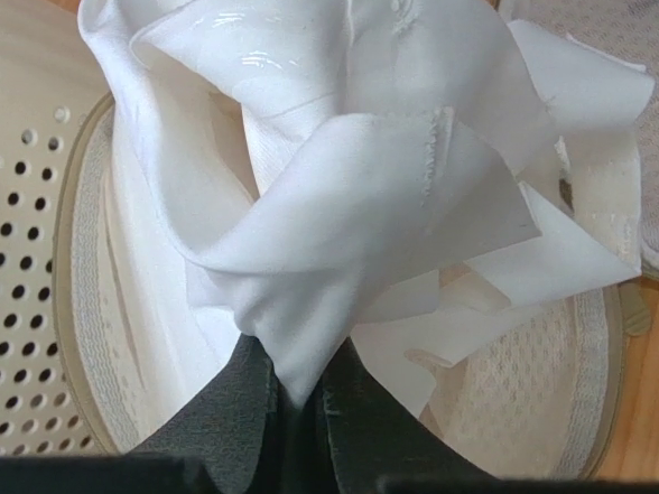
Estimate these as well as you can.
- From where the camera is, is the surface at (110, 462) the more distant one compared to the surface at (232, 21)? (yes/no)
= no
- From where the camera is, is the surface at (285, 192) the more distant one compared to the surface at (614, 486)? (yes/no)
= yes
- From where the camera is, is the surface at (229, 129) the more distant one compared to the surface at (343, 404)? (yes/no)
= yes
- The surface at (183, 50) is how far from the camera in centimetres? Just the number.
= 11.6
- Tell me the distance between the surface at (110, 462) and the surface at (183, 50). Answer in centimetres. Just the number.
= 9.3
